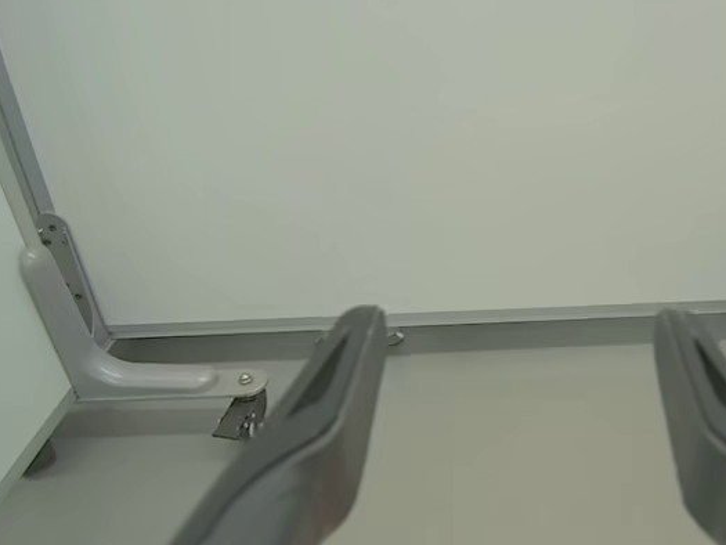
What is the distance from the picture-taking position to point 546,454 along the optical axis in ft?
2.450

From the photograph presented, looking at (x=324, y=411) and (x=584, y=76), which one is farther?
(x=584, y=76)

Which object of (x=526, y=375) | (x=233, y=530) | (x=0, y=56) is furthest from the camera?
(x=526, y=375)

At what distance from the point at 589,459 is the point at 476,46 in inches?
18.64

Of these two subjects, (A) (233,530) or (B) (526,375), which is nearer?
(A) (233,530)

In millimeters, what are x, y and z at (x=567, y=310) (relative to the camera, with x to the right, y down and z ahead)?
(271, 49, 864)

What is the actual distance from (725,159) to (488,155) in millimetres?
284

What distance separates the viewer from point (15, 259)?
740mm

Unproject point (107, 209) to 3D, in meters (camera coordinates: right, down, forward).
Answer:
(-0.289, -0.073, 0.858)

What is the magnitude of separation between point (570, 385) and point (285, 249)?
398mm

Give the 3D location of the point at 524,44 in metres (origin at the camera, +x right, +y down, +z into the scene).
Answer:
(0.173, -0.244, 0.710)

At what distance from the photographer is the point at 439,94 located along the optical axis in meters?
0.747

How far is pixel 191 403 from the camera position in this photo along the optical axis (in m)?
0.830

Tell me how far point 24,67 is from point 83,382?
13.39 inches

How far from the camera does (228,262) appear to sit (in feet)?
2.877

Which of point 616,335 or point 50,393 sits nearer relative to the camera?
point 50,393

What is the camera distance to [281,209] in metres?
0.835

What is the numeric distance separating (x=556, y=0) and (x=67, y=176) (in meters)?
0.577

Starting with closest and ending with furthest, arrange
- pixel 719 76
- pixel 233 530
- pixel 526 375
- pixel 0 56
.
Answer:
1. pixel 233 530
2. pixel 719 76
3. pixel 0 56
4. pixel 526 375

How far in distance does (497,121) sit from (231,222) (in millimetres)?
335

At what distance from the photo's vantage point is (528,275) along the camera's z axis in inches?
33.27

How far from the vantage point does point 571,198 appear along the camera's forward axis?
788 millimetres

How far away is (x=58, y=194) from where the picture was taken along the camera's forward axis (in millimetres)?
853
